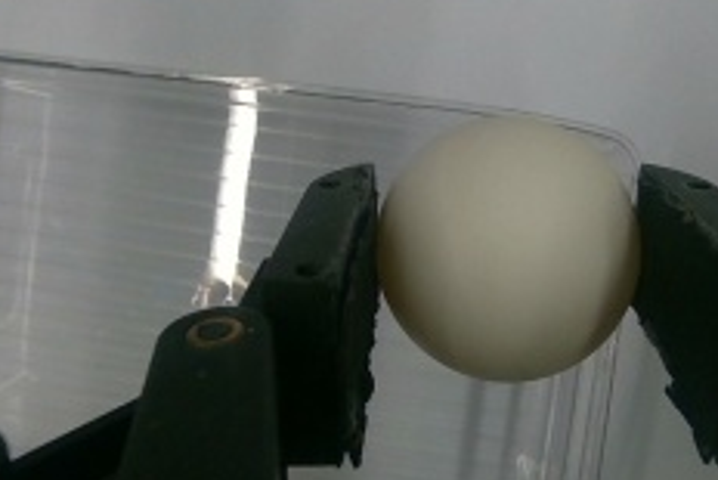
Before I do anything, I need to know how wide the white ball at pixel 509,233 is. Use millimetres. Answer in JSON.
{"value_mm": 33}
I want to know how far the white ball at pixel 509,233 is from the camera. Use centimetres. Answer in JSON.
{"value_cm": 8.0}
